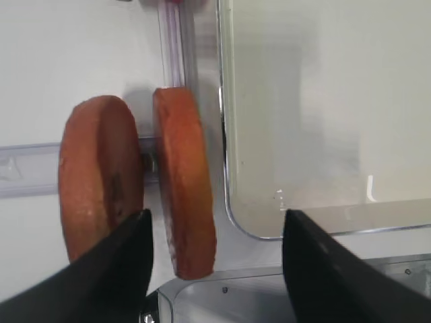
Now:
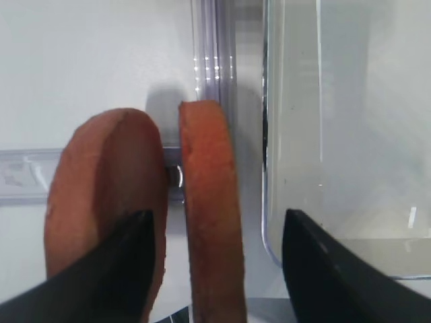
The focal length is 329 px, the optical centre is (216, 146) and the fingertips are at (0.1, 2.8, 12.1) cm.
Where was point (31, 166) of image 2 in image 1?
[16, 161]
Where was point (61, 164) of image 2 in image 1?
[67, 130]
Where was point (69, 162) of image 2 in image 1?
[74, 127]
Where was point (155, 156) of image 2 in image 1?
[133, 141]
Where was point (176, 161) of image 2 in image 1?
[149, 149]
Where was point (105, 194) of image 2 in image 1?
[104, 150]
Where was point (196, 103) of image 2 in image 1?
[170, 89]
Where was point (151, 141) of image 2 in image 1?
[130, 126]
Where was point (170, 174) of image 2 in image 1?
[144, 160]
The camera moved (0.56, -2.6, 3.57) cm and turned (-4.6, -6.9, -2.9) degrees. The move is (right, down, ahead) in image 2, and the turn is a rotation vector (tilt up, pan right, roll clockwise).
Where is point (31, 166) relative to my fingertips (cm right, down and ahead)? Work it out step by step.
Match in image 1: (16, 161)
Lens distortion: small
Without the rotation = (16, 161) rotated by (4.6, 6.9, 2.9) degrees = (67, 126)
Disparity in y = 126 - 166 = -40 px
Pixels from centre = 126 - 146 = -20 px
Depth = (focal length * move down - pixels from centre * move ahead) / disparity = (329 * (-2.6) - (-20) * 3.57) / (-40) = (-855.4 - (-71.4)) / (-40) = -784 / (-40) = 19.6 cm
Right of the camera = (x - centre x) * depth / focal length = (31 - 216) * 19.6 / 329 = -11.0 cm
Down from the camera = (y - centre y) * depth / focal length = (166 - 146) * 19.6 / 329 = 1.2 cm
Offset = (right, down, depth) - fingertips = (-11.0, 1.2, 19.6) - (0.1, 2.8, 12.1) = (-11.1, -1.6, 7.5) cm
Would closing now pinch that exact spot? no
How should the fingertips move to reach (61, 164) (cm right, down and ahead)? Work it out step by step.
Match in image 1: (67, 130)
Lens distortion: small
Without the rotation = (67, 130) rotated by (4.6, 6.9, 2.9) degrees = (113, 98)
Disparity in y = 98 - 164 = -66 px
Pixels from centre = 98 - 146 = -48 px
Depth = (focal length * move down - pixels from centre * move ahead) / disparity = (329 * (-2.6) - (-48) * 3.57) / (-66) = (-855.4 - (-171.36)) / (-66) = -684.04 / (-66) = 10.4 cm
Right of the camera = (x - centre x) * depth / focal length = (61 - 216) * 10.4 / 329 = -4.9 cm
Down from the camera = (y - centre y) * depth / focal length = (164 - 146) * 10.4 / 329 = 0.6 cm
Offset = (right, down, depth) - fingertips = (-4.9, 0.6, 10.4) - (0.1, 2.8, 12.1) = (-5.0, -2.2, -1.7) cm
Would closing now pinch that exact spot? no
